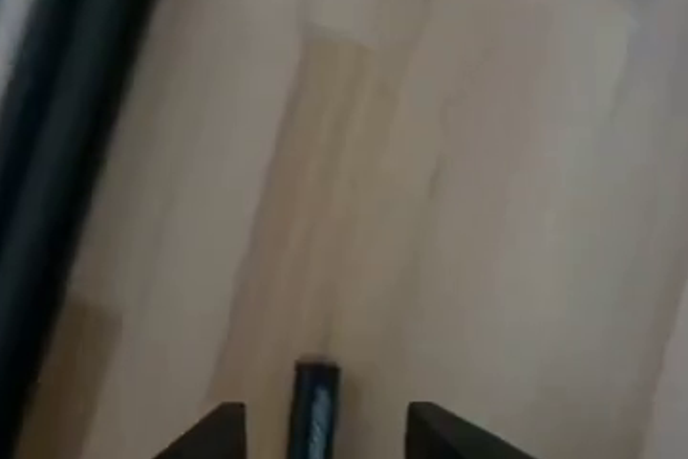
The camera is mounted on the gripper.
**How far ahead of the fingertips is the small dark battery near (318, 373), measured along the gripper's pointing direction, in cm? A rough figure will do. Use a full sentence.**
Looking down the gripper's axis, the fingertips are behind the small dark battery near (318, 373) by 2 cm.

